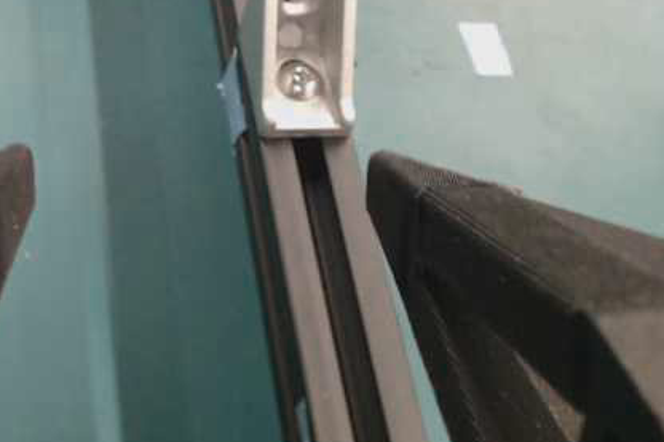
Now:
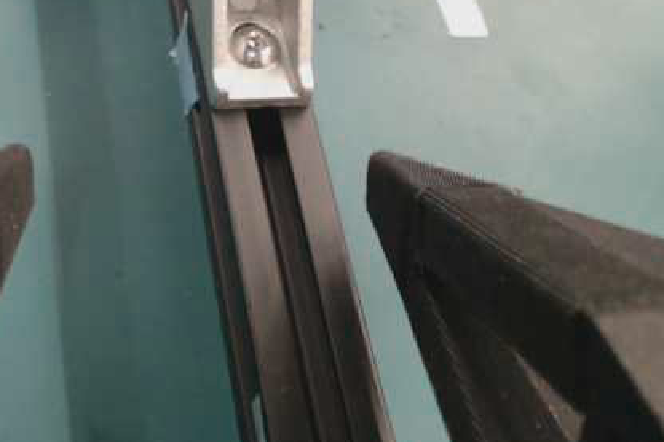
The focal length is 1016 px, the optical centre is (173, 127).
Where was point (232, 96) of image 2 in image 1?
[279, 126]
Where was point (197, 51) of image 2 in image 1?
[246, 84]
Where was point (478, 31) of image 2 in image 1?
[502, 70]
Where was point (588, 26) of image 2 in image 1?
[607, 67]
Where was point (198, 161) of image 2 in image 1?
[245, 187]
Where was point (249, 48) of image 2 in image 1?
[295, 82]
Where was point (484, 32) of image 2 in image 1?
[509, 71]
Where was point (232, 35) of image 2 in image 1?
[279, 70]
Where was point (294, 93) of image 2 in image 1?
[336, 124]
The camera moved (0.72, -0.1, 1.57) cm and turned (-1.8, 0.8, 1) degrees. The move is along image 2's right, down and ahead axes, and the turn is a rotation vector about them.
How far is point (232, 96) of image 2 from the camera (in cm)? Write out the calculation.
Match in image 1: (279, 126)
Lens distortion: small
With the camera's turn undone = (279, 126) rotated by (1.8, -0.8, -1) degrees = (264, 92)
Disparity in x = 264 - 232 = 32 px
Pixels from centre = 264 - 173 = 91 px
Depth = (focal length · move right - pixels from centre · move ahead) / disparity = (1016 · 0.72 - 91 · 1.57) / 32 = (731.52 - 142.87) / 32 = 588.65 / 32 = 18.4 cm
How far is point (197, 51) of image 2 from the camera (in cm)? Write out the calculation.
Match in image 1: (246, 84)
Lens distortion: small
With the camera's turn undone = (246, 84) rotated by (1.8, -0.8, -1) degrees = (231, 51)
Disparity in x = 231 - 197 = 34 px
Pixels from centre = 231 - 173 = 58 px
Depth = (focal length · move right - pixels from centre · move ahead) / disparity = (1016 · 0.72 - 58 · 1.57) / 34 = (731.52 - 91.06) / 34 = 640.46 / 34 = 18.8 cm
